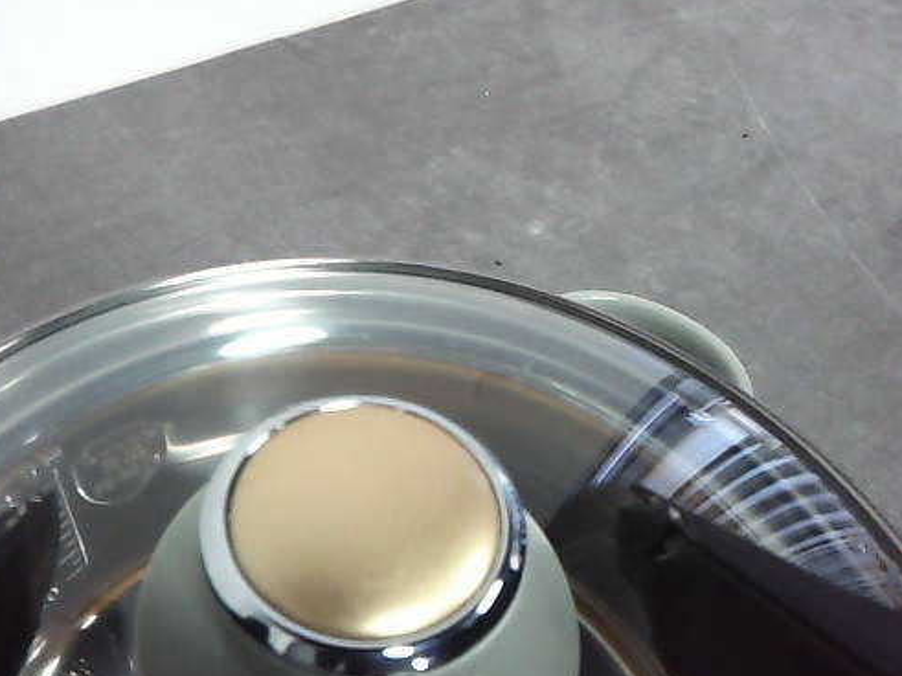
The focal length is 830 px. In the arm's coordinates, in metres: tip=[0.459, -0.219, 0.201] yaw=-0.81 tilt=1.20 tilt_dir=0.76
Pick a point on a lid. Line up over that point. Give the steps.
Lid: at (111, 410)
Where the gripper would land: (341, 516)
Offset right in the image ≈ -0.063 m
Offset up in the image ≈ 0.078 m
Image right, in the arm's axes = (cos(yaw), sin(yaw)) = (cos(-0.81), sin(-0.81)) = (0.689, -0.724)
Image up, in the arm's axes = (-sin(yaw), cos(yaw)) = (0.724, 0.689)
Move = offset right × image right + offset up × image up = -0.063 × (0.689, -0.724) + 0.078 × (0.724, 0.689) = (0.013, 0.099) m
New position = tip + move = (0.459, -0.219) + (0.013, 0.099) = (0.472, -0.120) m
Distance to move = √(0.013² + 0.099²) = 0.100 m
Lined up before moving (within 0.02 m)? 0.100 ≥ 0.02, so no
